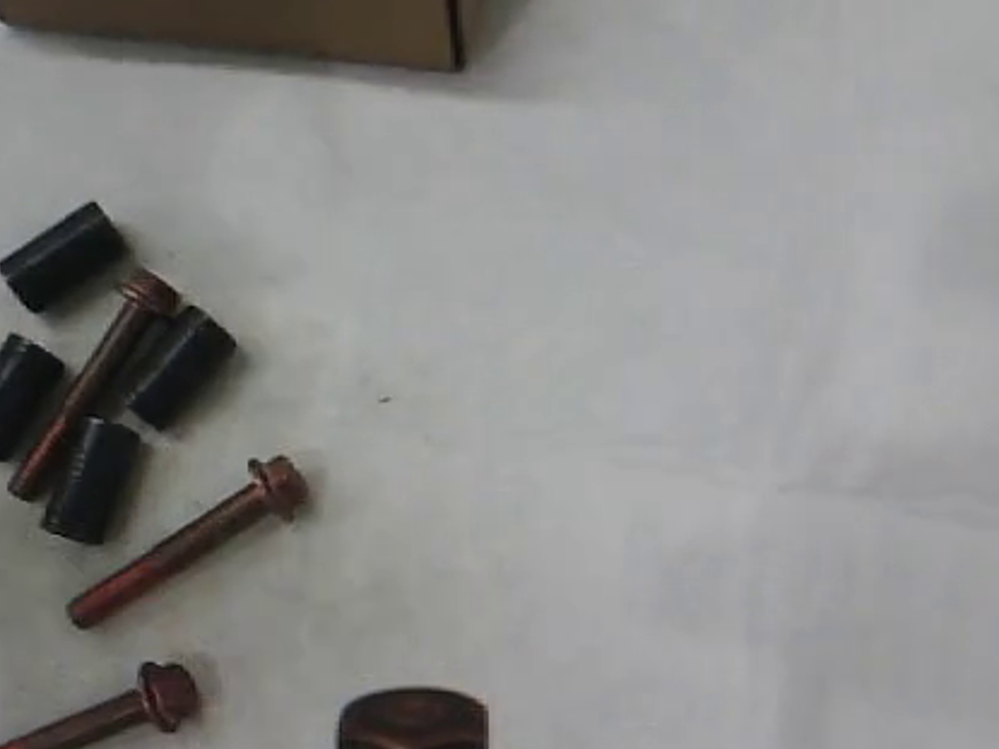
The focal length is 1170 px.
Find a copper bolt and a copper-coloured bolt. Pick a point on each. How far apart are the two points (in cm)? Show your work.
Copper bolt: pixel (164, 697), depth ≈ 30.9 cm
Copper-coloured bolt: pixel (148, 295), depth ≈ 32.5 cm
Difference in the image plane ≈ 10.9 cm
Depth difference = 32.5 - 30.9 = 1.6 cm
Straight-line distance = sqrt(difference in the image plane^2 + depth difference^2) = sqrt(10.9^2 + 1.6^2) = 11.0 cm
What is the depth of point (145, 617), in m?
0.326
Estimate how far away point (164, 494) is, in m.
0.331
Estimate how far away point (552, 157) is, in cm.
33.6
